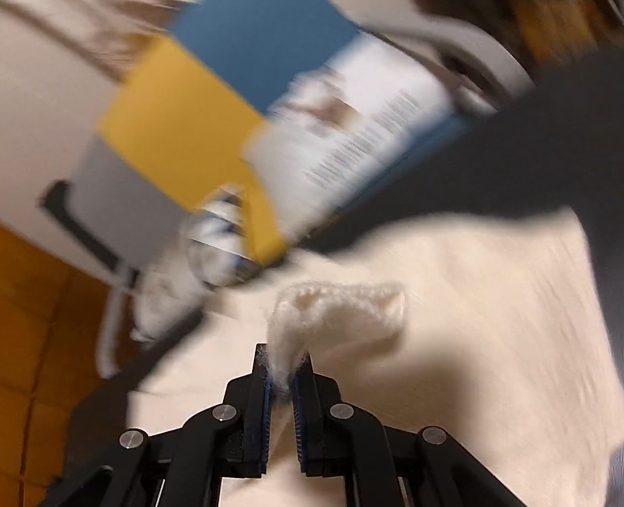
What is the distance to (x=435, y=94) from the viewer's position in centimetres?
52.6

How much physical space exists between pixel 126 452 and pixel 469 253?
0.770ft

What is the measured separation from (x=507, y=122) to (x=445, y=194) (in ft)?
0.408

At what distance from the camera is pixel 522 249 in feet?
0.587

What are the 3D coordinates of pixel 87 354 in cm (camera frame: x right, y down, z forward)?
(-104.7, 46.3, 106.7)

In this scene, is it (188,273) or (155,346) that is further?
(188,273)

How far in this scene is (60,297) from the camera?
3.590 feet

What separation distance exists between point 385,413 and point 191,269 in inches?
26.81

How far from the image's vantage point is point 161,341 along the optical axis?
509 mm

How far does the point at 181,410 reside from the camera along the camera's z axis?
0.316m

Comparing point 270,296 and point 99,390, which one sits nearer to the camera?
point 270,296

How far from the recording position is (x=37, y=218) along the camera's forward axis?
1038 mm

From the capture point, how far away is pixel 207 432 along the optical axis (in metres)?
0.065

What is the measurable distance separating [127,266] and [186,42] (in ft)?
2.834

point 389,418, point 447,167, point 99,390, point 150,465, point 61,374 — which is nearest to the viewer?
point 150,465

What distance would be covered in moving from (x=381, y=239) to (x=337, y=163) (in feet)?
1.232

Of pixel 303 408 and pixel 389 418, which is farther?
pixel 389 418

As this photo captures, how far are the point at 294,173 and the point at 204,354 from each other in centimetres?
46.3

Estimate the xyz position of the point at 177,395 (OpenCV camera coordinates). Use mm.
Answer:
(-174, 186, 335)

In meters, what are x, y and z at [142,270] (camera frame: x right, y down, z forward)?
(-0.663, 0.061, 1.053)

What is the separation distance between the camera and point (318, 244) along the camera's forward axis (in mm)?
361

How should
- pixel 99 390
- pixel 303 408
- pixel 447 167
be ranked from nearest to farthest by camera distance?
pixel 303 408, pixel 447 167, pixel 99 390

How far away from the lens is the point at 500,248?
193mm
